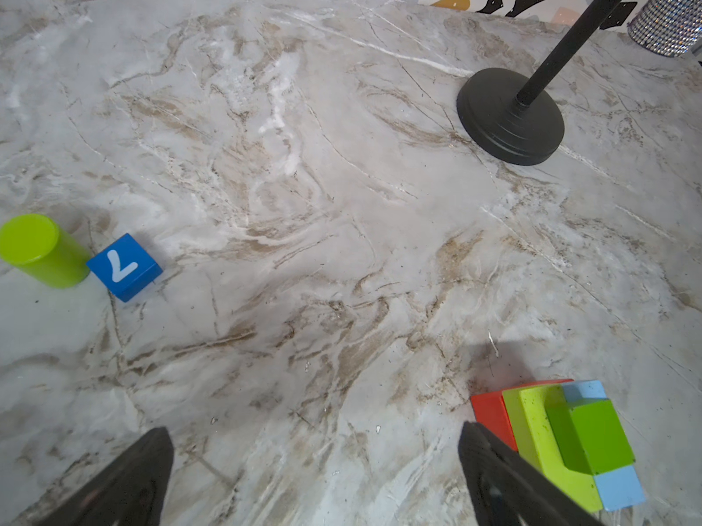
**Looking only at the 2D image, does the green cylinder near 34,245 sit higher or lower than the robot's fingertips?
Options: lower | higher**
higher

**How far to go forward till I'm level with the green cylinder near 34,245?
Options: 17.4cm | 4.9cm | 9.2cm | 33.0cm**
9.2cm

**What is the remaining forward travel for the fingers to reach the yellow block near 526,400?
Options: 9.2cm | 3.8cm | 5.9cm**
5.9cm

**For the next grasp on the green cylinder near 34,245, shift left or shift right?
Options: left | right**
left

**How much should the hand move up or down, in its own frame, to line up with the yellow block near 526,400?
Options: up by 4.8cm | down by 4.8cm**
down by 4.8cm

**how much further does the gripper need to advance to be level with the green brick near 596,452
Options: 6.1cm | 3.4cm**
3.4cm

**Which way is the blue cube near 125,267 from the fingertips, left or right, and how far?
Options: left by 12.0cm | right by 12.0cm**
left by 12.0cm

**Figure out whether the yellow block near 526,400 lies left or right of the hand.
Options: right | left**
right

